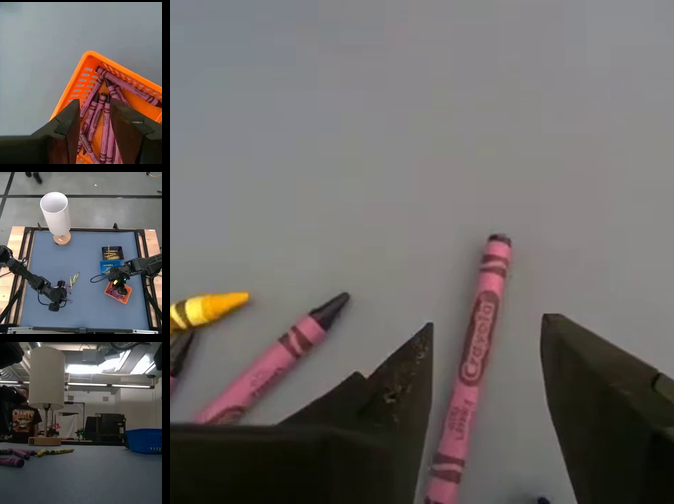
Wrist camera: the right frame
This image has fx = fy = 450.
Camera-to-magenta crayon @ (x=489, y=274) range (cm)?
Answer: 14.2
What's the depth of the surface at (x=558, y=359) in this frame (cm)?
Answer: 8.7
Say which is nearer to the lens: the surface at (x=477, y=48) or the surface at (x=484, y=311).
Answer: surface at (x=484, y=311)
Would the surface at (x=331, y=214) be farther from the viewpoint than the surface at (x=251, y=39)? Reply YES or NO.
Answer: NO
From the camera, how far is the surface at (x=600, y=416) (cm)?
Answer: 7.0
How much distance separates the camera from the surface at (x=397, y=247) (cm)?
Answer: 15.1
What is the Euclidean distance between the magenta crayon @ (x=489, y=274) and the surface at (x=558, y=359) (cm)?
Answer: 5.7
